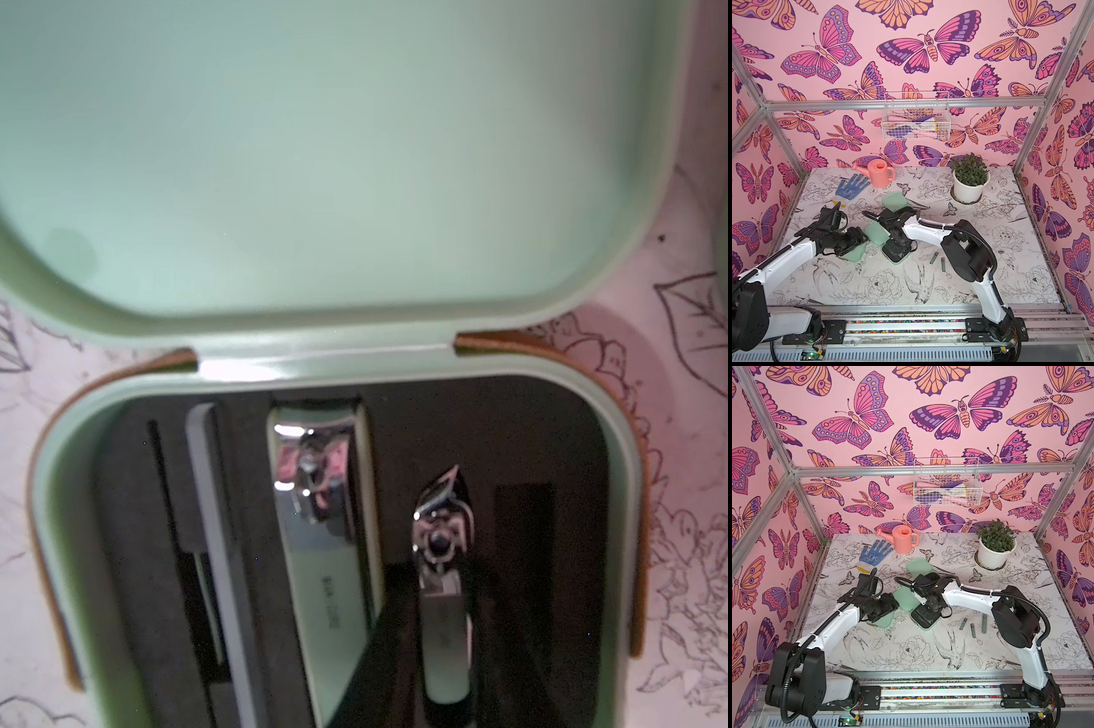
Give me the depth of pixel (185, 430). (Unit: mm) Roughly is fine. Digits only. 89
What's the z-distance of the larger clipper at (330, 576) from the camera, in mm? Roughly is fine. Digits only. 90
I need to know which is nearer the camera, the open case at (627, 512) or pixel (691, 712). open case at (627, 512)
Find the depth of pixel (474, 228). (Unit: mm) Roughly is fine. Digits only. 79
